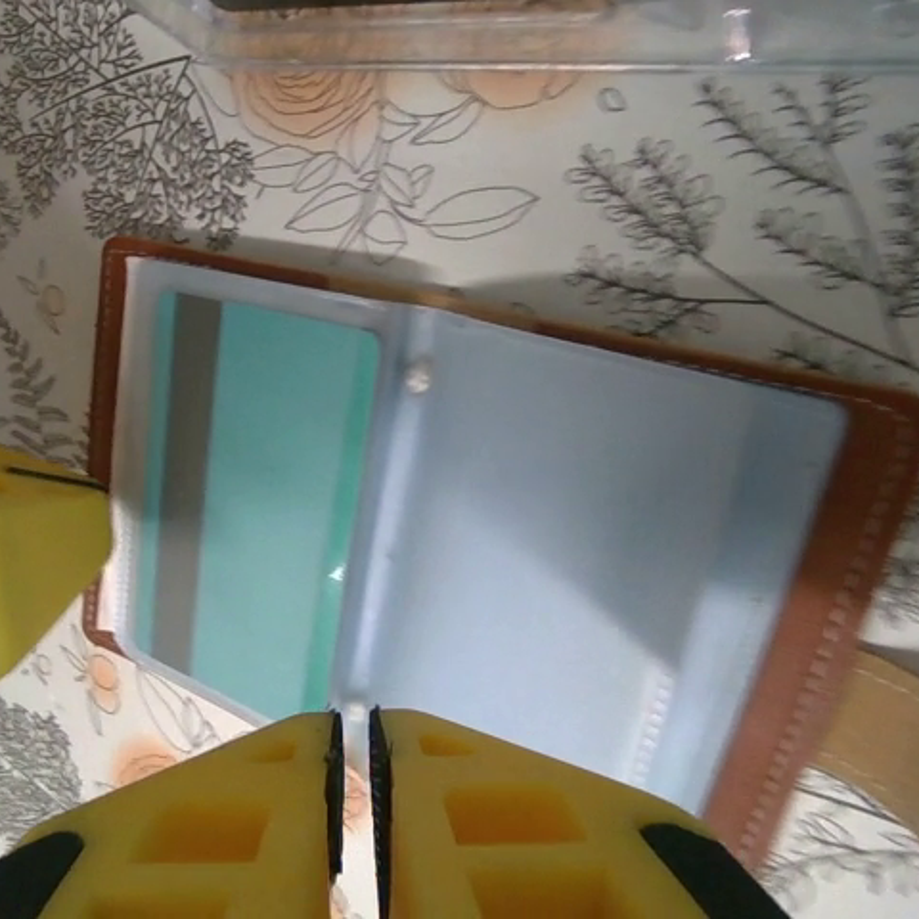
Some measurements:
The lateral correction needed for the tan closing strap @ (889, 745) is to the right.
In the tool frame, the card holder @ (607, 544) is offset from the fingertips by 41 millimeters to the right, 8 millimeters up and 35 millimeters forward.
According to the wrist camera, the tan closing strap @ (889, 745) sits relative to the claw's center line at 18 millimeters down.
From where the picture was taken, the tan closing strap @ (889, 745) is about 115 millimeters away.
